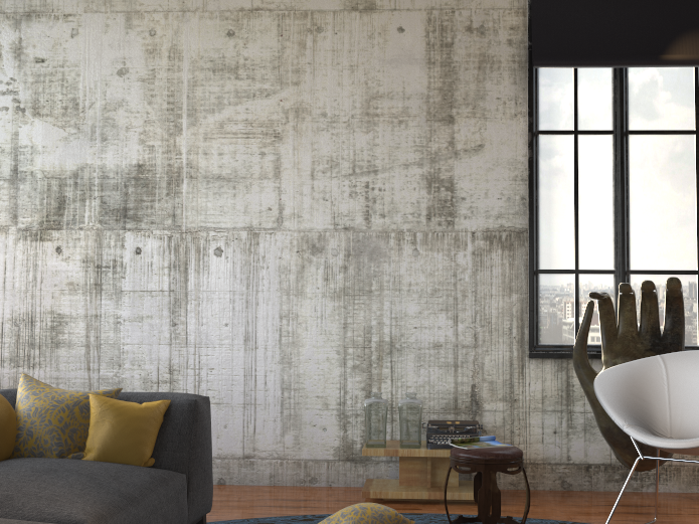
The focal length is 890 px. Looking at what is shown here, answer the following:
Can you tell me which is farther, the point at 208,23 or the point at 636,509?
the point at 208,23

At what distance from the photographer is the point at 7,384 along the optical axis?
6.69 metres

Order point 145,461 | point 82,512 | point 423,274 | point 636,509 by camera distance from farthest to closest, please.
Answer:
1. point 423,274
2. point 636,509
3. point 145,461
4. point 82,512

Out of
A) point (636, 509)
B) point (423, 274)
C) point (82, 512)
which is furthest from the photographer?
point (423, 274)

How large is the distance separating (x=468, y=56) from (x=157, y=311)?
9.73ft

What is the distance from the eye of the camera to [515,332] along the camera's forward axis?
6.40 metres

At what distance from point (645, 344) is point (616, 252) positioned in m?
0.87

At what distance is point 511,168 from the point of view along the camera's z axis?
6486mm

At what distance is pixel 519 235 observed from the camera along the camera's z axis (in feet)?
21.1

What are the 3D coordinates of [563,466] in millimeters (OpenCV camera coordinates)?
(1529, 1457, 6301)

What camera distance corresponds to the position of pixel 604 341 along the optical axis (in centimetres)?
596

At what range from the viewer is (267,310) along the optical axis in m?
6.56

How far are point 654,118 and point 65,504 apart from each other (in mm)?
5077

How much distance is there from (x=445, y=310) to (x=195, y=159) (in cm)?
216

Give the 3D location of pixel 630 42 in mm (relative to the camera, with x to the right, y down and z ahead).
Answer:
(2051, -1603, 6447)

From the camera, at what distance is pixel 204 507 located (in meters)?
4.16

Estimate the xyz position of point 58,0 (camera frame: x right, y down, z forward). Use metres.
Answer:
(-2.20, -1.99, 6.87)

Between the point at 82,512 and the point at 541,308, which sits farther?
the point at 541,308

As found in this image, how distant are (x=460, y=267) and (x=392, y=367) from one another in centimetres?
88

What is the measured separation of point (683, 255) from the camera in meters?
6.44

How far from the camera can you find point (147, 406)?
4.01m

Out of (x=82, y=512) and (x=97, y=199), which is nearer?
(x=82, y=512)

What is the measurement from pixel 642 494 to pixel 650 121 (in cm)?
270
